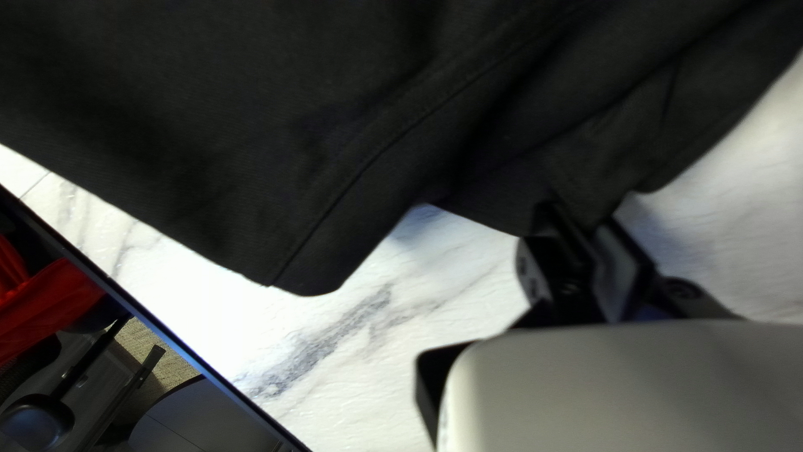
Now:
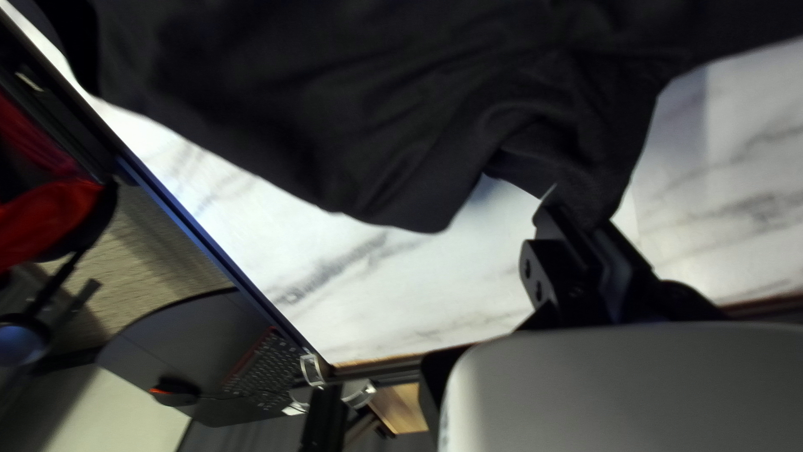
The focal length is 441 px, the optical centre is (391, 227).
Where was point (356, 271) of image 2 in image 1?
[354, 347]
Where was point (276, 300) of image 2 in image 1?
[252, 392]
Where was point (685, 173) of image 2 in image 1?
out of view
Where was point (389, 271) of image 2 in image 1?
[405, 347]
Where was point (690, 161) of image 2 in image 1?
out of view
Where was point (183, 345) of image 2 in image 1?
[213, 427]
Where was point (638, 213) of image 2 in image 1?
out of view
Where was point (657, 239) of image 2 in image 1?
out of view
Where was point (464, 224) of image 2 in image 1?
hidden
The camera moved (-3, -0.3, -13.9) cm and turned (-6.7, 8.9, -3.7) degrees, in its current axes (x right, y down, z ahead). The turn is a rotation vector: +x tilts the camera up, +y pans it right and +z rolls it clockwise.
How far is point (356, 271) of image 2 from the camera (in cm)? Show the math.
Same point in image 1: (354, 347)
Lens distortion: small
Corrected for the turn = (354, 347) rotated by (6.7, -8.9, 3.7) degrees = (279, 291)
Shift in x = 279 - 356 = -77 px
Pixels from centre = 279 - 391 = -112 px
Depth = (focal length * move right - pixels from centre * move ahead) / shift = (441 * (-3) - (-112) * (-13.9)) / (-77) = (-1323 - 1556.8) / (-77) = -2879.8 / (-77) = 37.4 cm
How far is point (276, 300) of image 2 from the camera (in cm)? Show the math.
Same point in image 1: (252, 392)
Lens distortion: small
Corrected for the turn = (252, 392) rotated by (6.7, -8.9, 3.7) degrees = (170, 332)
Shift in x = 170 - 276 = -106 px
Pixels from centre = 170 - 391 = -221 px
Depth = (focal length * move right - pixels from centre * move ahead) / shift = (441 * (-3) - (-221) * (-13.9)) / (-106) = (-1323 - 3071.9) / (-106) = -4394.9 / (-106) = 41.5 cm
